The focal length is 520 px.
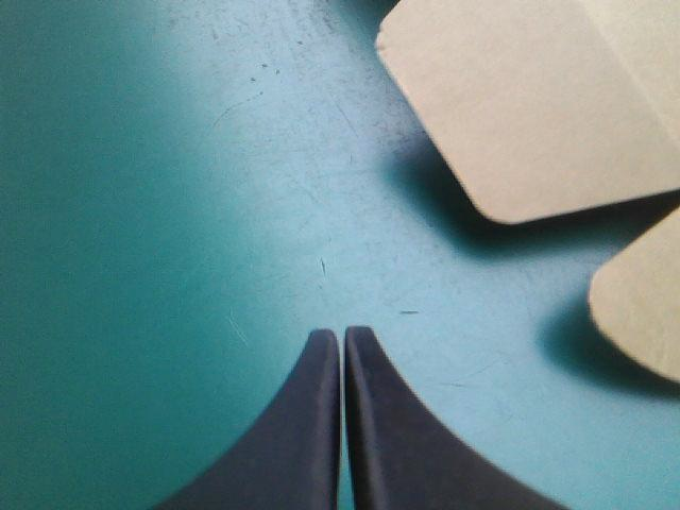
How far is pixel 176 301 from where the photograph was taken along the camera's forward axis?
271mm

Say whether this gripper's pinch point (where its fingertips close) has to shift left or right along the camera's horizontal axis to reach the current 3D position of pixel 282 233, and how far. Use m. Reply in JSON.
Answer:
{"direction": "left", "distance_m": 0.031}

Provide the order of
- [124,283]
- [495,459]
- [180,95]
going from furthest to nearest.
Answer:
[180,95], [124,283], [495,459]

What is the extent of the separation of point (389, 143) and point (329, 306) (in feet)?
0.352

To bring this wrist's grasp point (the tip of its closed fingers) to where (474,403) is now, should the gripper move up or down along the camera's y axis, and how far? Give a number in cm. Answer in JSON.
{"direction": "down", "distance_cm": 4.9}

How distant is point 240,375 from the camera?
25.3 cm

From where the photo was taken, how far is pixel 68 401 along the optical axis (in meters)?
0.249

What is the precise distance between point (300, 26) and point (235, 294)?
7.66 inches

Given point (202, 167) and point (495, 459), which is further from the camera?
point (202, 167)

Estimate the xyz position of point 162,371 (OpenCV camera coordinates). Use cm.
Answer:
(-8.4, 6.9, 25.5)

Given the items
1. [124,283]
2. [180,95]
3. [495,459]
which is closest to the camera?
[495,459]

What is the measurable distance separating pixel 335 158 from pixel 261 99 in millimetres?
65

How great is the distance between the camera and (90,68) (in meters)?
0.345

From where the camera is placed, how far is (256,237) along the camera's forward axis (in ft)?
0.941

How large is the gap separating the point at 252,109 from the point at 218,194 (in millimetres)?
63

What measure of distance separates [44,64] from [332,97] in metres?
0.191

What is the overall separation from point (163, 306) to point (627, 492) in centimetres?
22.9

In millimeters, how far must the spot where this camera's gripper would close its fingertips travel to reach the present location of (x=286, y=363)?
141

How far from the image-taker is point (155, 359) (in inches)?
10.13

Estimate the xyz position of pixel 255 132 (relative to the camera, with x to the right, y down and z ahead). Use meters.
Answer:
(-0.049, -0.059, 0.319)

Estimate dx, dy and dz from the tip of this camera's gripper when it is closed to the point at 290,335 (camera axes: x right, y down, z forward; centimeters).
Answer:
(-2.4, 2.2, 14.1)

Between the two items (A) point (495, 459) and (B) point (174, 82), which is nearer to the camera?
(A) point (495, 459)

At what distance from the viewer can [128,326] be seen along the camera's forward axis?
265mm

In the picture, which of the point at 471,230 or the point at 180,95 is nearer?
the point at 471,230

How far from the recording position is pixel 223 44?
352 millimetres

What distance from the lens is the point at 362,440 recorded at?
0.252ft

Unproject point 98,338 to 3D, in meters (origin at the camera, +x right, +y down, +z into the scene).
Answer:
(-0.118, 0.055, 0.263)
